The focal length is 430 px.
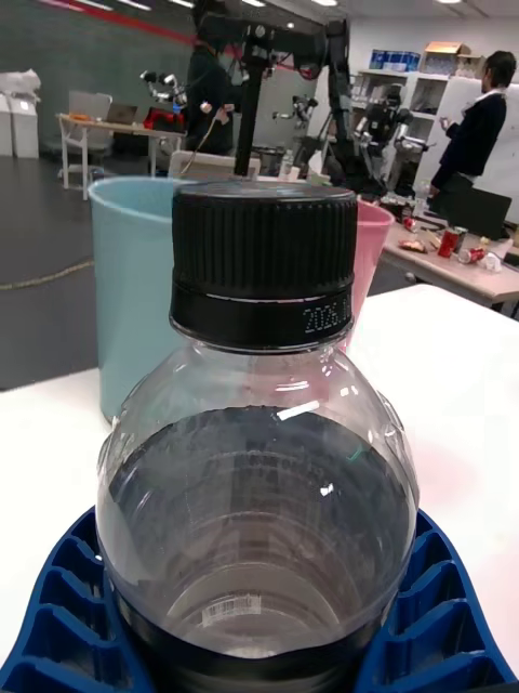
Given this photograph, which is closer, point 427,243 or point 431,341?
point 431,341

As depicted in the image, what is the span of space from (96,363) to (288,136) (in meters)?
6.211

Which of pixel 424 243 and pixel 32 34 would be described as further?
pixel 32 34

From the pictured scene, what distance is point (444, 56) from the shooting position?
5.944 metres

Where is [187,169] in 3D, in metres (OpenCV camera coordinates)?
(-0.298, -0.762, 1.799)

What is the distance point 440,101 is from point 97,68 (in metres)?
4.841

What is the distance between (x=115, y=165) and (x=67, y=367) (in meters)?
4.704

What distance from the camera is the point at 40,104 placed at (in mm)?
5536

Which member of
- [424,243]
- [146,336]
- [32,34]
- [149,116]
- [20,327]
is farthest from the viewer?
[32,34]

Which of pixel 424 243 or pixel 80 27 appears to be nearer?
pixel 424 243

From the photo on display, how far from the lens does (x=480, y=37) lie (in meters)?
5.838

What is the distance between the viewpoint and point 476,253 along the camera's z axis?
1647 millimetres

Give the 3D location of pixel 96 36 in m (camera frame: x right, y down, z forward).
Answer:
(-2.163, -4.198, 5.650)

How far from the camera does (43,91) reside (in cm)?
551.1

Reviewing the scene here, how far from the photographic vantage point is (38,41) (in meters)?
5.315

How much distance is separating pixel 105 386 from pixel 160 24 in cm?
745.7

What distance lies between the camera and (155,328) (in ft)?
1.144

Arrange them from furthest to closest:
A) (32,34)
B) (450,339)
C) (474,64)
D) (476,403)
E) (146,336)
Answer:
(474,64) → (32,34) → (450,339) → (476,403) → (146,336)

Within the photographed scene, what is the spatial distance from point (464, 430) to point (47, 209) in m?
4.210

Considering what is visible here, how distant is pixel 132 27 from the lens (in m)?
5.867

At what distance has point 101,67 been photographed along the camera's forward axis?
18.992 feet

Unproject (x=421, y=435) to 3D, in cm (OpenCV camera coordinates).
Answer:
(19.2, 10.2, 49.6)

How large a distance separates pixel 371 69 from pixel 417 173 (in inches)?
73.28
